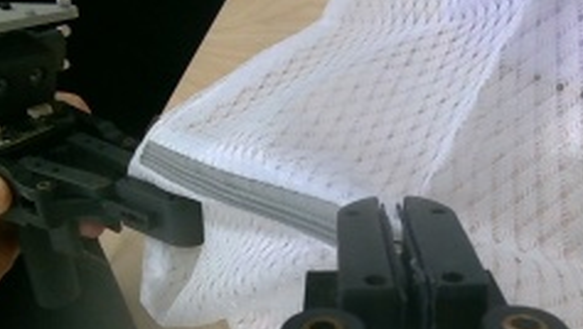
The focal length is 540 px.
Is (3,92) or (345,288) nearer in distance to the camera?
(345,288)

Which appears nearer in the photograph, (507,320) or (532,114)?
(507,320)

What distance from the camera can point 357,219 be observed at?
101 millimetres

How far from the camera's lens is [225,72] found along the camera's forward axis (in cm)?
45.2

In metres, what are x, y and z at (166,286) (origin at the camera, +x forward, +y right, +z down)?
(0.216, -0.050, 0.049)

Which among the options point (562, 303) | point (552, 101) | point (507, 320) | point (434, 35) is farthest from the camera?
point (434, 35)

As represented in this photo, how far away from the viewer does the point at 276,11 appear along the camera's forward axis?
1.398 ft

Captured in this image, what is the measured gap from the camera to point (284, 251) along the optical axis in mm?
181

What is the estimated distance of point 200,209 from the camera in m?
0.21

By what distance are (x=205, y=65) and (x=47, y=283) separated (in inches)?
10.68

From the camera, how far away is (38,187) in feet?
0.71

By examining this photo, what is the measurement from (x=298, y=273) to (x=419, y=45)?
0.10 m

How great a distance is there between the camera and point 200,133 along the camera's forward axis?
0.696ft

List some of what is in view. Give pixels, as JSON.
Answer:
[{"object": "grey band", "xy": [242, 195]}]

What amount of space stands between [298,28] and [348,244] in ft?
1.01

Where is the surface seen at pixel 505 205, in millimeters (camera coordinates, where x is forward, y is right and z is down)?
(160, 66, 12)

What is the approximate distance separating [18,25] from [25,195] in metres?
0.07

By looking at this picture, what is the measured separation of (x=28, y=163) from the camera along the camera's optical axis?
0.23m
